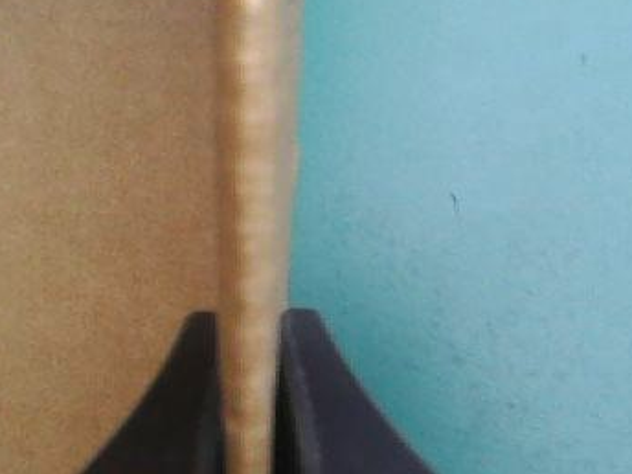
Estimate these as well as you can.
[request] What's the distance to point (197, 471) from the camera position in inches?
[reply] 3.3 in
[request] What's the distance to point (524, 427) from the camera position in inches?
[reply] 15.2 in
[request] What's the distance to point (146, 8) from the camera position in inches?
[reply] 6.4 in
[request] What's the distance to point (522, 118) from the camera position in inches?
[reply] 16.4 in
